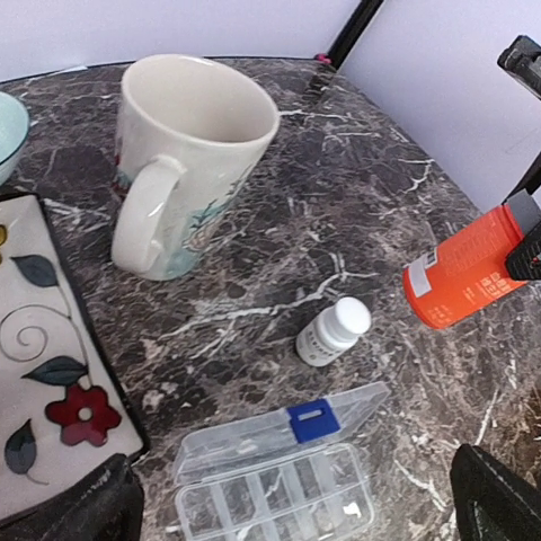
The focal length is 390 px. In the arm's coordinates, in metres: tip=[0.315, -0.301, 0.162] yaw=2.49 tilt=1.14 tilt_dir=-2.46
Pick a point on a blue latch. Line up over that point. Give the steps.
Blue latch: at (312, 422)
Where the gripper would land: (184, 502)
Gap right in the image ≈ 0.044 m
Gap up in the image ≈ 0.040 m
Image right, in the arm's axes = (cos(yaw), sin(yaw)) = (cos(2.49), sin(2.49)) = (-0.795, 0.606)
Image up, in the arm's axes = (-sin(yaw), cos(yaw)) = (-0.606, -0.795)
Move = gap right * image right + gap up * image up = 0.044 * (-0.795, 0.606) + 0.040 * (-0.606, -0.795) = (-0.059, -0.005) m
Goal = tip + move = (0.315, -0.301) + (-0.059, -0.005) = (0.256, -0.306) m
Distance to move = sqrt((-0.059)^2 + (-0.005)^2) = 0.059 m
Lined up before moving (within 0.02 m)? 0.059 >= 0.02, so no
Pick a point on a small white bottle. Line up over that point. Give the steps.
Small white bottle: at (337, 327)
Where the gripper would land: (184, 502)
Gap right in the image ≈ 0.080 m
Gap up in the image ≈ 0.116 m
Image right, in the arm's axes = (cos(yaw), sin(yaw)) = (cos(2.49), sin(2.49)) = (-0.795, 0.606)
Image up, in the arm's axes = (-sin(yaw), cos(yaw)) = (-0.606, -0.795)
Move = gap right * image right + gap up * image up = 0.080 * (-0.795, 0.606) + 0.116 * (-0.606, -0.795) = (-0.134, -0.044) m
Goal = tip + move = (0.315, -0.301) + (-0.134, -0.044) = (0.181, -0.345) m
Distance to move = sqrt((-0.134)^2 + (-0.044)^2) = 0.141 m
Lined up before moving (within 0.02 m)? 0.141 >= 0.02, so no
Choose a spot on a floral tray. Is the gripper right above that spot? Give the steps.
Floral tray: at (34, 408)
Where the gripper would land: (184, 502)
Gap right in the image ≈ -0.099 m
Gap up in the image ≈ 0.037 m
Image right, in the arm's axes = (cos(yaw), sin(yaw)) = (cos(2.49), sin(2.49)) = (-0.795, 0.606)
Image up, in the arm's axes = (-sin(yaw), cos(yaw)) = (-0.606, -0.795)
Move = gap right * image right + gap up * image up = -0.099 * (-0.795, 0.606) + 0.037 * (-0.606, -0.795) = (0.056, -0.089) m
Goal = tip + move = (0.315, -0.301) + (0.056, -0.089) = (0.371, -0.390) m
Distance to move = sqrt(0.056^2 + (-0.089)^2) = 0.105 m
Lined up (within 0.02 m)? 0.105 >= 0.02, so no
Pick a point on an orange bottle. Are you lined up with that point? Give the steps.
Orange bottle: at (462, 275)
Where the gripper would land: (184, 502)
Gap right in the image ≈ 0.130 m
Gap up in the image ≈ 0.125 m
Image right, in the arm's axes = (cos(yaw), sin(yaw)) = (cos(2.49), sin(2.49)) = (-0.795, 0.606)
Image up, in the arm's axes = (-sin(yaw), cos(yaw)) = (-0.606, -0.795)
Move = gap right * image right + gap up * image up = 0.130 * (-0.795, 0.606) + 0.125 * (-0.606, -0.795) = (-0.179, -0.021) m
Goal = tip + move = (0.315, -0.301) + (-0.179, -0.021) = (0.136, -0.322) m
Distance to move = sqrt((-0.179)^2 + (-0.021)^2) = 0.180 m
Lined up (within 0.02 m)? 0.180 >= 0.02, so no
